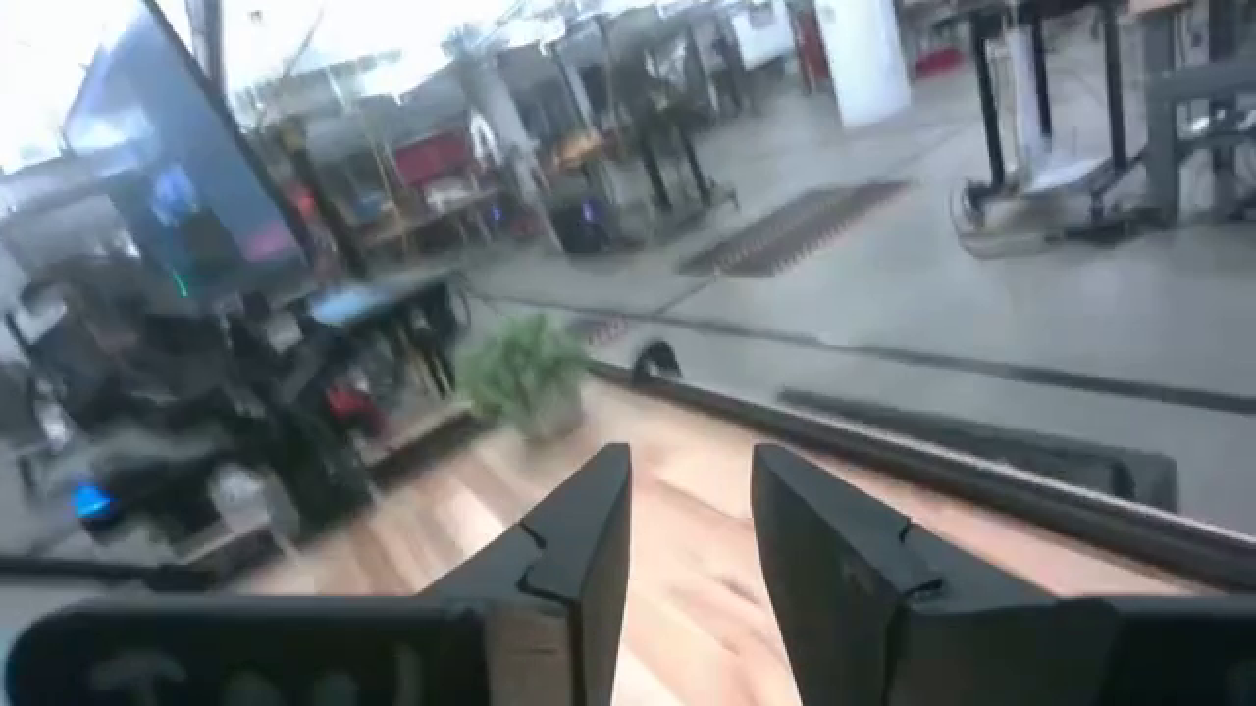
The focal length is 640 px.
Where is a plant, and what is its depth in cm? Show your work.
Pixel: (524, 365)
Opposite edges: (469, 399), (573, 339)
Size in the image = √((573 - 469)² + (399 - 339)²) = 120 px
True size ≈ 13.1 cm
Distance from the camera = focal length × true size / size in the image = 640 × 13.1 / 120 = 69.9 cm
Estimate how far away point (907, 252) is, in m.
3.126
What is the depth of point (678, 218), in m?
4.384
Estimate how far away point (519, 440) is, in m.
0.725
